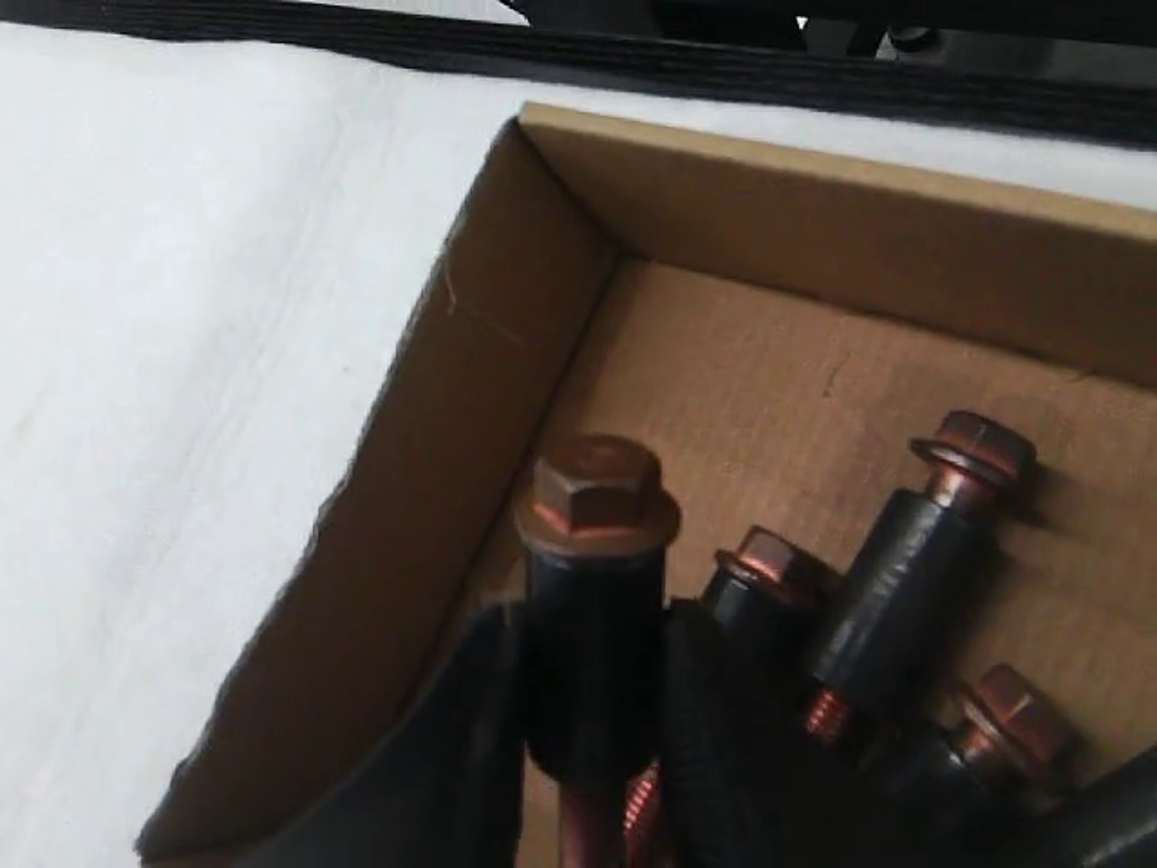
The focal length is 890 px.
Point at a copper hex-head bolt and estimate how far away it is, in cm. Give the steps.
Pixel: (1009, 736)
Edge pixels: (964, 720), (1074, 732)
Size in the image = √((1074 - 964)² + (732 - 720)²) = 111 px
Real size ≈ 1.6 cm
Distance = focal length · real size / size in the image = 890 · 1.6 / 111 = 12.8 cm
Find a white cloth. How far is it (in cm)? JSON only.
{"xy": [226, 216], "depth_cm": 28.0}
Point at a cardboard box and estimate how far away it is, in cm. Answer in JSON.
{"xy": [765, 311], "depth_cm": 18.6}
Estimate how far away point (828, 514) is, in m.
0.166
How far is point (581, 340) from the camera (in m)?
0.205
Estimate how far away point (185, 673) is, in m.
0.225
